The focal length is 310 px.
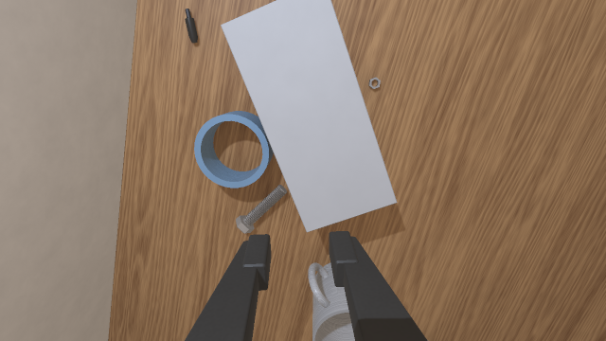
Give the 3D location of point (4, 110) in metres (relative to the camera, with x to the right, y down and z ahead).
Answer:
(-0.507, -0.102, 0.524)

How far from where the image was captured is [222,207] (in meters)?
0.449

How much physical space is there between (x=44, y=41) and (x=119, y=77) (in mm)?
241

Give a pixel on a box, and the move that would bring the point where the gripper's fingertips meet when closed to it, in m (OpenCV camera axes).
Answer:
(311, 109), offset (0.009, -0.085, 0.213)

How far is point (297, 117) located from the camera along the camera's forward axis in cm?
31.5

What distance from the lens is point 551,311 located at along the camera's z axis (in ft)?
1.552

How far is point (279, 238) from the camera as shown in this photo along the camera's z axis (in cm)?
45.8

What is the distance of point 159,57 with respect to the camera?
0.396 meters

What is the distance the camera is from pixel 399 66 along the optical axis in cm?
38.7

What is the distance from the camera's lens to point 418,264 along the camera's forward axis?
1.511ft

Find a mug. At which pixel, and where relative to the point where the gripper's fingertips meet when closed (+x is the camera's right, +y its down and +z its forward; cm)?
(329, 306), offset (3.3, 14.3, 27.9)

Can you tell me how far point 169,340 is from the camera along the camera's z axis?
1.697 feet

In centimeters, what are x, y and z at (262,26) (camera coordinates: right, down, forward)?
(-3.8, -13.6, 29.3)

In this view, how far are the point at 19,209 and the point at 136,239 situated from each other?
1.087ft

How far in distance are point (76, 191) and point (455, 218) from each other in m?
0.830

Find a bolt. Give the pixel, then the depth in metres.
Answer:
(259,209), 0.427 metres

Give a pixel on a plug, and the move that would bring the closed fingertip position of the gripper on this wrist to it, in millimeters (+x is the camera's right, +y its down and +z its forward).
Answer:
[190,26], offset (-135, -198, 275)

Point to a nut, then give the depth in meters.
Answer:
(377,85), 0.388 meters

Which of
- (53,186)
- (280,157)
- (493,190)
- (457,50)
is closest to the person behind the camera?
(280,157)

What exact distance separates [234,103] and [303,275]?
273 millimetres

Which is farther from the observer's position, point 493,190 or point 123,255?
point 123,255
